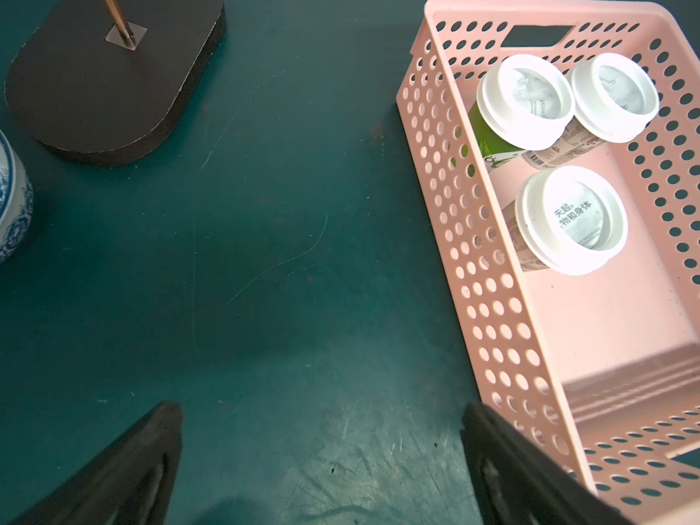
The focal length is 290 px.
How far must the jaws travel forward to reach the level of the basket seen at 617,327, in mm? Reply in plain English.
Ignoring sideways offset, the basket seen at 617,327 is ahead of the fingertips along the tool axis by 144 mm.

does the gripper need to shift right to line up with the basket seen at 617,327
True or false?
True

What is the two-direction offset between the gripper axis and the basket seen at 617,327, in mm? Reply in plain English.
The sideways and vertical offset from the gripper's axis to the basket seen at 617,327 is 262 mm right and 84 mm down.

